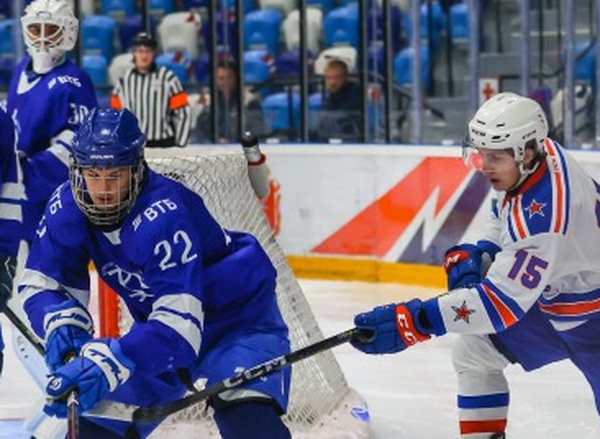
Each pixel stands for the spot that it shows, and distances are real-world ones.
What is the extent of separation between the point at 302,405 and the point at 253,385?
2.43 m

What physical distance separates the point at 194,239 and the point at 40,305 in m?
0.35

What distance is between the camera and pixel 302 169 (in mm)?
16080

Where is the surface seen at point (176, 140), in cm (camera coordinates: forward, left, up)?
(1503, 55, 35)

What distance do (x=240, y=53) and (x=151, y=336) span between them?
11.4 metres

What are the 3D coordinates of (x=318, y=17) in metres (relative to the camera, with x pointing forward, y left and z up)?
(17.36, -0.10, 1.04)

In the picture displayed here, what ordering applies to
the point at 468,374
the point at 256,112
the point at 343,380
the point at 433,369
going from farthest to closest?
the point at 256,112, the point at 433,369, the point at 343,380, the point at 468,374

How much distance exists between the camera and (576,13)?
1456 centimetres

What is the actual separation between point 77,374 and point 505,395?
171 cm

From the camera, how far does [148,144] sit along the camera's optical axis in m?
15.0

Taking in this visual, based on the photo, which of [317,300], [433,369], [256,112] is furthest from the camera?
[256,112]

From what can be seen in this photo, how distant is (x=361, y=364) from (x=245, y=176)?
2.66m

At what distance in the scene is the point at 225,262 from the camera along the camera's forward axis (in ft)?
20.1

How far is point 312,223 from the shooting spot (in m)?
16.0

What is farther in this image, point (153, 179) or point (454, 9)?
point (454, 9)

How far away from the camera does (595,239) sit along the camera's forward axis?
6.46 m

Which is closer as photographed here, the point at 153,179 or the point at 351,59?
the point at 153,179

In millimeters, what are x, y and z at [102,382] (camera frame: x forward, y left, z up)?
(5681, 332, -274)

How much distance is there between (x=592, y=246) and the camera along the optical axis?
21.2ft

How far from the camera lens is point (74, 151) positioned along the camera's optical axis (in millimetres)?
5781

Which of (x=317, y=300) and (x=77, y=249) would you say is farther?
(x=317, y=300)

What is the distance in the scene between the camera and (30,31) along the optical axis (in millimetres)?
8797

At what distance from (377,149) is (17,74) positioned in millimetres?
6779
